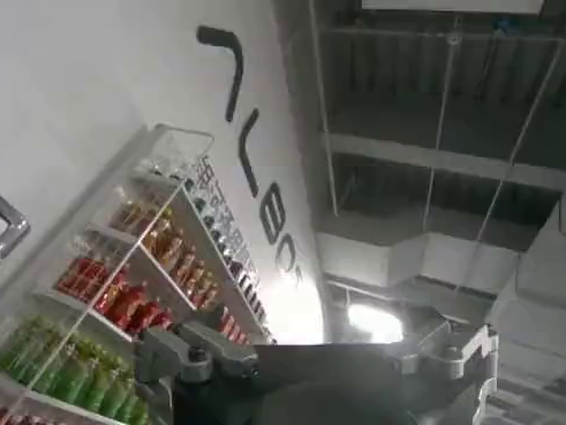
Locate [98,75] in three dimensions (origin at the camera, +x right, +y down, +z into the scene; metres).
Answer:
(-0.764, -0.565, 1.603)

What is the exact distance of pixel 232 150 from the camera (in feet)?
8.983

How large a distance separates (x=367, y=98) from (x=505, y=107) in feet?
4.382

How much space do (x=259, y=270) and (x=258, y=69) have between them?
192.9 centimetres

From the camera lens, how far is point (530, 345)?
496.0 cm

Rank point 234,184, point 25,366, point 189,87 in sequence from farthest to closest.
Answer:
point 234,184
point 189,87
point 25,366

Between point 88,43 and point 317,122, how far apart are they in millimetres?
2834

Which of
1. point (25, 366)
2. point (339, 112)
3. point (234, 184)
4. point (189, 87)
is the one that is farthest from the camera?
point (339, 112)

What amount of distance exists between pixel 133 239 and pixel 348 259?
13.648 feet

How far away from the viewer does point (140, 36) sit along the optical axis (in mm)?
1740

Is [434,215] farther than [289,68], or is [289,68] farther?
[434,215]

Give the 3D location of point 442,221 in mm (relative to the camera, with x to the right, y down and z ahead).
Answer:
(1989, 108, 4711)

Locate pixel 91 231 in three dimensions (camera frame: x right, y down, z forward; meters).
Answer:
(-0.818, 0.082, 1.646)

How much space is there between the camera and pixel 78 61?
1505 millimetres

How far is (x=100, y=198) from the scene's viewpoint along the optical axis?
1.699 m

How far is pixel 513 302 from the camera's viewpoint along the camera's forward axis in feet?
13.948

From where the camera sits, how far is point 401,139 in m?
3.635

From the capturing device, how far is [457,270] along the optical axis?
5.115m

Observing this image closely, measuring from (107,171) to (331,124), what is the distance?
266.9 centimetres

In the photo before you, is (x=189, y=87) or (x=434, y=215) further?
(x=434, y=215)

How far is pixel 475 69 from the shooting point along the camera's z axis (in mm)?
3353

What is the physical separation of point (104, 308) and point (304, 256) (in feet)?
11.578
